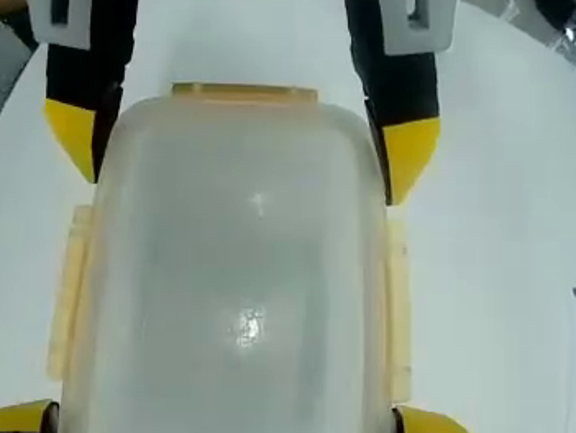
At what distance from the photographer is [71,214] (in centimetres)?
20.7

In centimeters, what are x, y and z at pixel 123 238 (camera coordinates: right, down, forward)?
(-8.4, 1.1, 16.3)

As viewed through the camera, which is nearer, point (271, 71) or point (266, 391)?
point (266, 391)

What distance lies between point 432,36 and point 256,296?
0.14m

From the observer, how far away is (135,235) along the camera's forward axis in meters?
0.17

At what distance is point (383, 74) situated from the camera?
0.09m

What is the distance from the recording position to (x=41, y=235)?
19.7 cm

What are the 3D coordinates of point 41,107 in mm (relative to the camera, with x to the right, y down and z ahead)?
(-212, -104, 240)

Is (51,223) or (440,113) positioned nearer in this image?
(51,223)

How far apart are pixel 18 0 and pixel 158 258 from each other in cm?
62.2

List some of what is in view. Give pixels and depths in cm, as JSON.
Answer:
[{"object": "container", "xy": [232, 312], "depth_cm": 16.8}]

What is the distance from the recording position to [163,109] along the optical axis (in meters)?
0.18

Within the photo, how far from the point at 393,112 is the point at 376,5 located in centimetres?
3.4

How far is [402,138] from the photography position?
0.351ft

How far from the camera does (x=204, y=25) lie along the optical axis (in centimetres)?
31.1

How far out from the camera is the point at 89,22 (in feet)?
0.26

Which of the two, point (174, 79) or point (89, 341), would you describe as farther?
point (174, 79)

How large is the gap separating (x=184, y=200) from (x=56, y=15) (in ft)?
0.38
